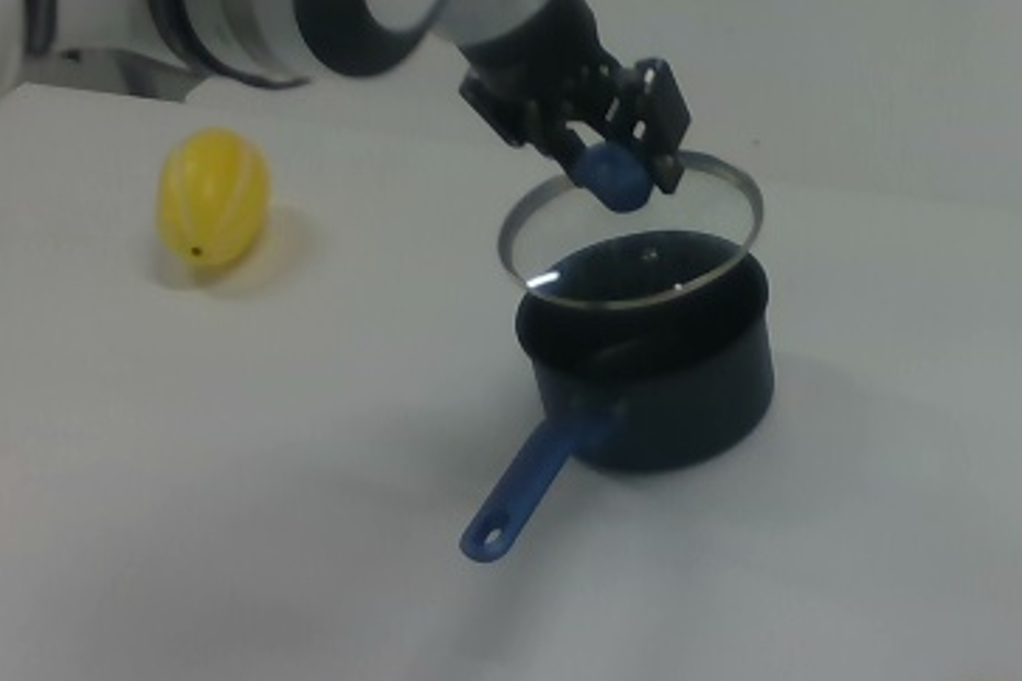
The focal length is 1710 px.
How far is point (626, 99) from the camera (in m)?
1.009
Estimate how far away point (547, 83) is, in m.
0.948
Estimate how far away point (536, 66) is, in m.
0.938
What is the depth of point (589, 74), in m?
0.964
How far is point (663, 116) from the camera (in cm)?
97.4
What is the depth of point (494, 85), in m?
0.958
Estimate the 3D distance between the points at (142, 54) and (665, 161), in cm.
31.3
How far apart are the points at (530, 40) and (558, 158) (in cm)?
14.2
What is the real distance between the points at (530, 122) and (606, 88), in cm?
7.0
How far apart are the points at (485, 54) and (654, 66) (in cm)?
9.7
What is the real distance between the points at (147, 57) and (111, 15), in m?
0.040
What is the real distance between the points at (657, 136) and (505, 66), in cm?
10.3
